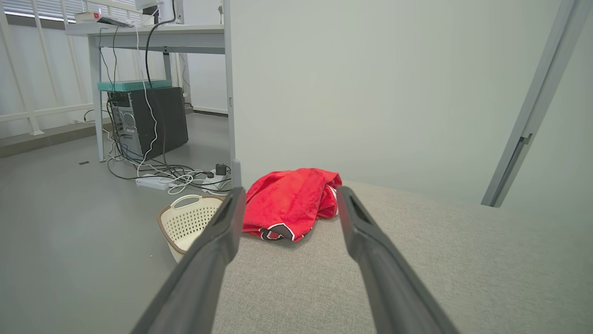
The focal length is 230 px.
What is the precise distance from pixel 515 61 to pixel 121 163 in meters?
2.109

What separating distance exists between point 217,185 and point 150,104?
83.0 cm

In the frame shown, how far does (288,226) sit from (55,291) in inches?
34.05

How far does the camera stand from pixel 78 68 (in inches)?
80.80

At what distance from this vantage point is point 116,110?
1.464 metres

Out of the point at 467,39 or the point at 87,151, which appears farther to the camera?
the point at 87,151

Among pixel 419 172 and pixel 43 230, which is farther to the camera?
pixel 43 230

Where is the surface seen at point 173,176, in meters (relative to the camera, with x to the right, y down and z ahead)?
(-0.749, -0.014, 1.377)

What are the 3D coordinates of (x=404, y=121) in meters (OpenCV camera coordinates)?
(0.364, -0.190, 0.755)

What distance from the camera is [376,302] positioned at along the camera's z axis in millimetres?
63

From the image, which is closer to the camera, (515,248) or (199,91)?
(515,248)

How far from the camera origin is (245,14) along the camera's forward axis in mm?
776

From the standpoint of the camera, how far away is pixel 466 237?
37.7 centimetres

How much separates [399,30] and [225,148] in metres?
1.612

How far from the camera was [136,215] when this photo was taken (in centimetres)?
104.0

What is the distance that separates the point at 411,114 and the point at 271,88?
1.650 feet

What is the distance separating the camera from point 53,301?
640 millimetres

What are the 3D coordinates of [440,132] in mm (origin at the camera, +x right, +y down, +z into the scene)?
(476, -151, 732)

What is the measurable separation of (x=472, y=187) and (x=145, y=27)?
146.3 cm

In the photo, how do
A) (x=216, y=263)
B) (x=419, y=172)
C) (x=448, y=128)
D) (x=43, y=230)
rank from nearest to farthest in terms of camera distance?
(x=216, y=263)
(x=448, y=128)
(x=419, y=172)
(x=43, y=230)

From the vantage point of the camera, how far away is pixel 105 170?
145.8 cm

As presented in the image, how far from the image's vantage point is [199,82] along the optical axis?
133.34 inches

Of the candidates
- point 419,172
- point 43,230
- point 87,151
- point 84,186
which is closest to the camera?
point 419,172
